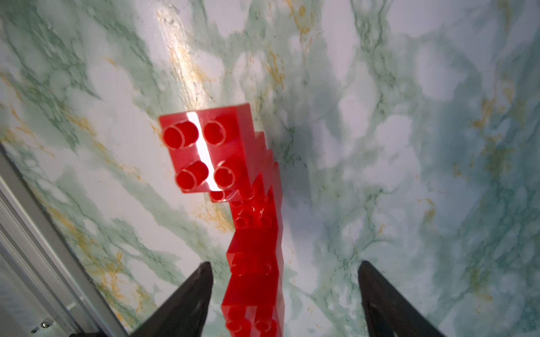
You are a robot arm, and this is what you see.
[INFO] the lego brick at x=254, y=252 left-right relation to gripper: left
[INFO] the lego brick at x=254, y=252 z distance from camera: 11.0 cm
